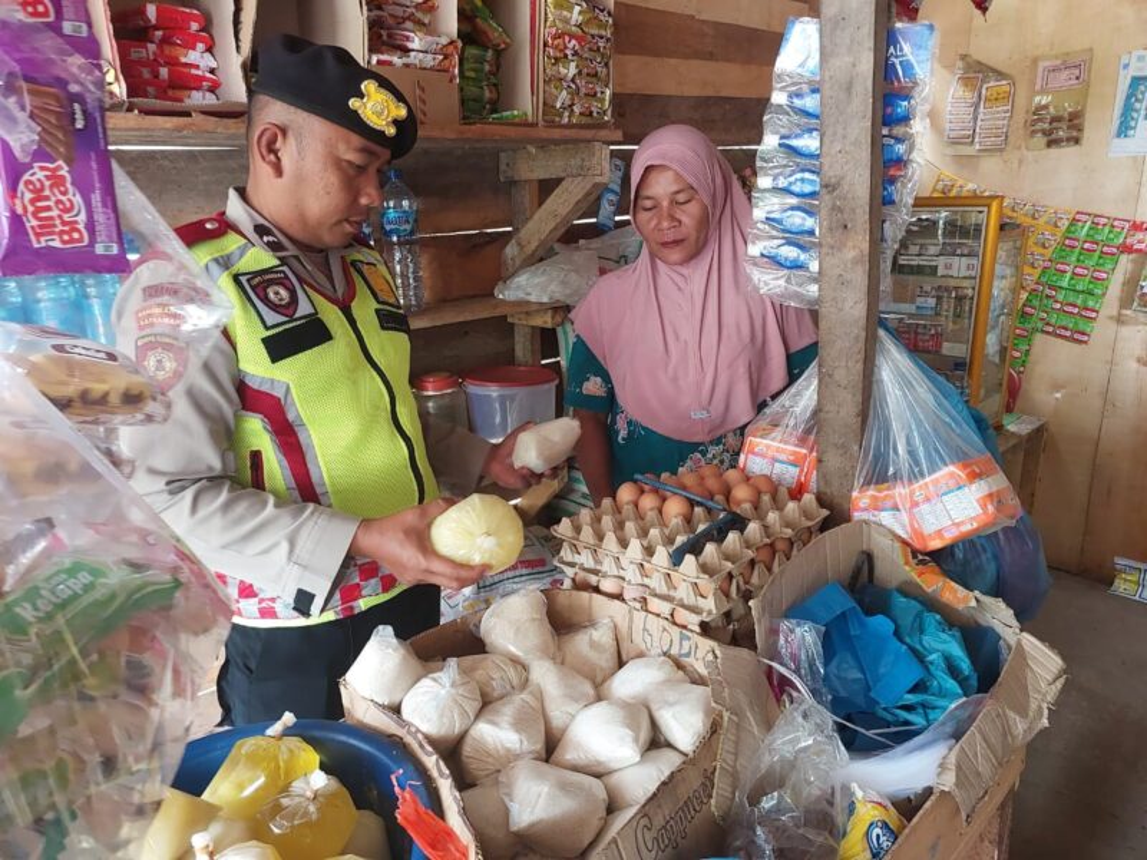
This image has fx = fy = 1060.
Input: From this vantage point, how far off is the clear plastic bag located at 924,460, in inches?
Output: Looks like 60.0 in.
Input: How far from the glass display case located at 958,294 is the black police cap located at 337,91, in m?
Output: Roughly 1.872 m in a straight line.
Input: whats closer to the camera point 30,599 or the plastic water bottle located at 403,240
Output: Looks like point 30,599.
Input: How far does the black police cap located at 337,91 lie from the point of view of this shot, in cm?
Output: The camera is 144.5 cm from the black police cap located at 337,91.
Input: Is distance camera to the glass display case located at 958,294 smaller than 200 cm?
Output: No
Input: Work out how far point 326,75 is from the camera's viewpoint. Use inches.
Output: It's roughly 56.9 in from the lens.
